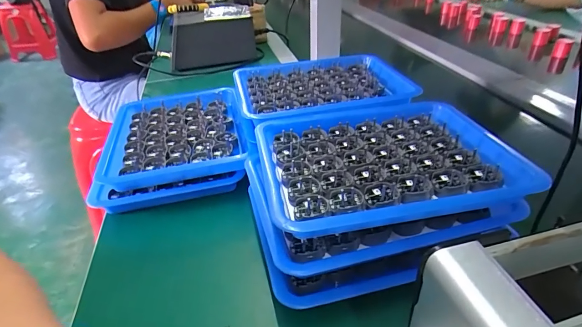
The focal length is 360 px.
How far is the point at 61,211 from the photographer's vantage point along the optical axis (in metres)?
1.523

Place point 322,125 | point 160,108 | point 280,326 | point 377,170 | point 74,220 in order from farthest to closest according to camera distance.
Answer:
point 74,220, point 160,108, point 322,125, point 377,170, point 280,326

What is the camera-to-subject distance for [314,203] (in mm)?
287

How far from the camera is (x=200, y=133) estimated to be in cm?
46.2

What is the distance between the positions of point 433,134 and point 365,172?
3.98 inches

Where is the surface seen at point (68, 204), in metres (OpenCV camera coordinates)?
(-0.940, 0.175, 1.528)

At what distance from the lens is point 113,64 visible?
104.3cm

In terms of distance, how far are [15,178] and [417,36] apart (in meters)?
1.958

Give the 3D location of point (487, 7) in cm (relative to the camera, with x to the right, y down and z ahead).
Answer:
(59.2, -47.0, 108.7)

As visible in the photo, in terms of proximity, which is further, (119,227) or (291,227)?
(119,227)

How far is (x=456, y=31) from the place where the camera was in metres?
1.063

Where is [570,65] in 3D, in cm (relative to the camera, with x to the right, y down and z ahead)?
(60.0, -20.9, 77.4)

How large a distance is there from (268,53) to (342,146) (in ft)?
1.893

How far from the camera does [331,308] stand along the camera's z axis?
0.922 feet

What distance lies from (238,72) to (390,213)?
13.62 inches

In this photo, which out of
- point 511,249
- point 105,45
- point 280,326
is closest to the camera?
point 511,249

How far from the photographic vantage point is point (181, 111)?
0.514 m

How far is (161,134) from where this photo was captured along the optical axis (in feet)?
1.534

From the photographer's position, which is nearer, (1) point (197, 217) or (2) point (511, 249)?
(2) point (511, 249)

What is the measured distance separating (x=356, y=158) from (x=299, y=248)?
101 millimetres

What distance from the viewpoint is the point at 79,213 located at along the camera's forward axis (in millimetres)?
1474

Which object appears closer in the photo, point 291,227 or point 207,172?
point 291,227

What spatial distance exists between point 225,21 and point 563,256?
2.414 ft
